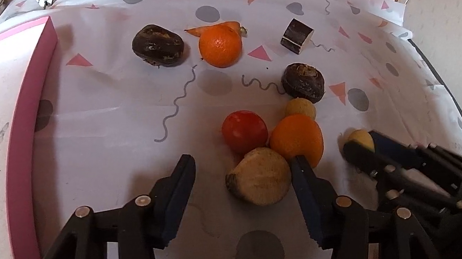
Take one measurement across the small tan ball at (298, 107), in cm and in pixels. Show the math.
Real size: about 2.5 cm
Endpoints: (285, 106), (316, 110)
Size in pixels = sqrt((316 - 285)^2 + (110 - 106)^2) = 31 px
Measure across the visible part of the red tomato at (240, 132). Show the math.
Real size: about 2.9 cm
Endpoints: (224, 141), (264, 121)
Size in pixels = sqrt((264 - 224)^2 + (141 - 121)^2) = 45 px
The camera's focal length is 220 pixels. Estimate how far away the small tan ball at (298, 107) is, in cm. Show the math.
Depth = focal length * real size / size in pixels = 220 * 2.5 / 31 = 17.7 cm
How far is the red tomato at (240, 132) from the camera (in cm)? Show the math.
Depth = focal length * real size / size in pixels = 220 * 2.9 / 45 = 14.2 cm
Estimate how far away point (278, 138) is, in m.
0.130
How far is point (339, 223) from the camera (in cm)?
6.5
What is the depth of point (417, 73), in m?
0.332
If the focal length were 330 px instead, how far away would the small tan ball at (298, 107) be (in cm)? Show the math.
Depth = focal length * real size / size in pixels = 330 * 2.5 / 31 = 26.6 cm
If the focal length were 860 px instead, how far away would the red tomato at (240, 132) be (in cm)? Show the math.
Depth = focal length * real size / size in pixels = 860 * 2.9 / 45 = 55.4 cm
